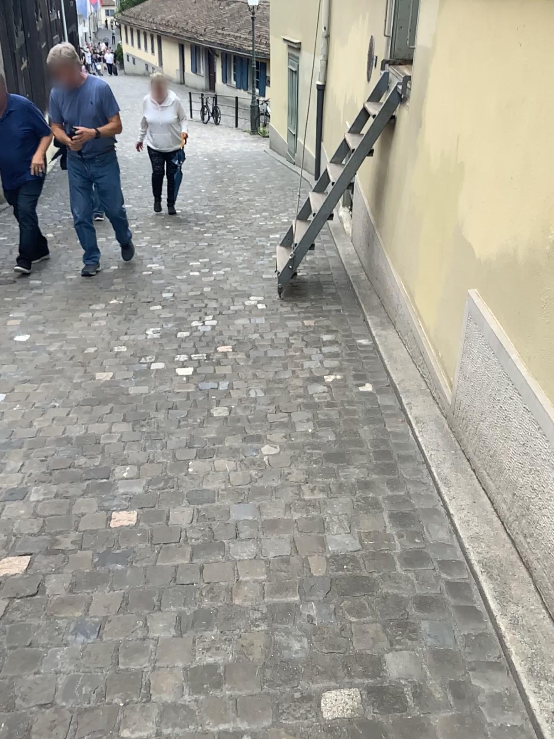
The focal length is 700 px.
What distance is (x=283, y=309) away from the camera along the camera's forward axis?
4.67 meters

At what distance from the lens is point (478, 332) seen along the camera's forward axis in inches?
99.9

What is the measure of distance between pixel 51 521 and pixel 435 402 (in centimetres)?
168

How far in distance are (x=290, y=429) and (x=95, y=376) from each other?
121 centimetres

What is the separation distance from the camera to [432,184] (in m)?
3.41

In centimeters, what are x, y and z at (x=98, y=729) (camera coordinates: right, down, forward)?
(-42, 84, 163)

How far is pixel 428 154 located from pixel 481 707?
262 cm

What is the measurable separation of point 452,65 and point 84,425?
7.51 feet

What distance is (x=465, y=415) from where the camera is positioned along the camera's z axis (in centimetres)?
266

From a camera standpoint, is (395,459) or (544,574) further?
(395,459)

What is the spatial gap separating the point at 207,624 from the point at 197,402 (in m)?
1.50

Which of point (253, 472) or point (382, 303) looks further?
point (382, 303)

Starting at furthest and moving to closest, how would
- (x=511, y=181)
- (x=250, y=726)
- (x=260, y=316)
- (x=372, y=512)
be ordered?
(x=260, y=316) → (x=372, y=512) → (x=511, y=181) → (x=250, y=726)

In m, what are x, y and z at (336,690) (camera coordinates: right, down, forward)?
(0.15, 0.79, 1.73)

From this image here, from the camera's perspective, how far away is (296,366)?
12.4 ft

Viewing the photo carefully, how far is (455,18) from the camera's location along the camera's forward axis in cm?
305

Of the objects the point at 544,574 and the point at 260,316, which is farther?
the point at 260,316

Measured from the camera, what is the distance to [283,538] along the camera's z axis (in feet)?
7.65

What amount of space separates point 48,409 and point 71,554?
1.20 m

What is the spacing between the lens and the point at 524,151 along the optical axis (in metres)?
2.16

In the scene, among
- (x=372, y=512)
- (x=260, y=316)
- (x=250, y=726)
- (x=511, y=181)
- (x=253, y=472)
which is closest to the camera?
(x=250, y=726)

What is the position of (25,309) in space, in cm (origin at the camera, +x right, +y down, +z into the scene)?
(-176, -42, 487)

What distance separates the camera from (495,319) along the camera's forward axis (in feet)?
7.67
